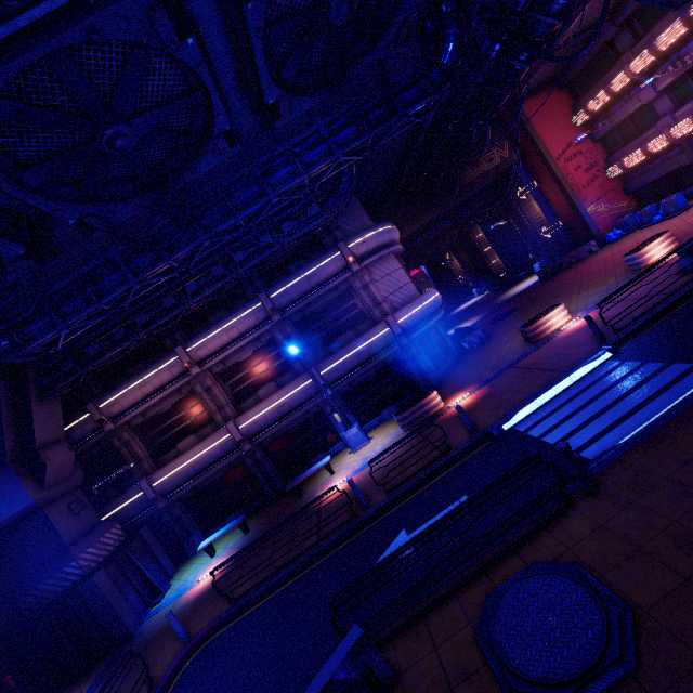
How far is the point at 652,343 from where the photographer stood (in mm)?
10461

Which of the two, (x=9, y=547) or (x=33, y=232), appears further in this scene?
(x=9, y=547)

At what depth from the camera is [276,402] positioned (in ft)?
58.2

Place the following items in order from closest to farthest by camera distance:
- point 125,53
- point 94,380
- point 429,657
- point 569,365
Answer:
point 429,657, point 125,53, point 569,365, point 94,380

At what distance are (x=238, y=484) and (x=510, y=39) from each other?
2376 centimetres

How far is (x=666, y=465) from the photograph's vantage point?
6.21m

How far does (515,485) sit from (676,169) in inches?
1089

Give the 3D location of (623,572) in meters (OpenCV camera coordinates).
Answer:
(4.03, 3.29, 5.05)

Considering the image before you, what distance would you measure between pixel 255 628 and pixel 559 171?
106 feet

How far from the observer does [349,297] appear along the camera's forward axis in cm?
1928

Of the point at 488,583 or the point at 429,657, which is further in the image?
the point at 488,583

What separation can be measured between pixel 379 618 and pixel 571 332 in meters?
13.0

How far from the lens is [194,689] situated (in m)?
8.72

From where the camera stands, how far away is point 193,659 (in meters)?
9.90

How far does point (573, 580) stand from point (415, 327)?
14.3 meters

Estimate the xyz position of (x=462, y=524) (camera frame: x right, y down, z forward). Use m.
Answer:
(2.78, 4.26, 8.28)

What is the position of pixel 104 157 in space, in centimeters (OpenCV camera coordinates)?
(-578, -451, 827)

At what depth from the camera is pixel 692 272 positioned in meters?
12.8

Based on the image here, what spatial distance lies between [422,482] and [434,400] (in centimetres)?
507

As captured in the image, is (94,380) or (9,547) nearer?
(9,547)

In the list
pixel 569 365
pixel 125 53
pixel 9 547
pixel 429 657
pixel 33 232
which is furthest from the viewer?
pixel 9 547

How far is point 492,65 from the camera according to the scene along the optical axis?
49.4 ft

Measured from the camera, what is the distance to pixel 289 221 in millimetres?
15461
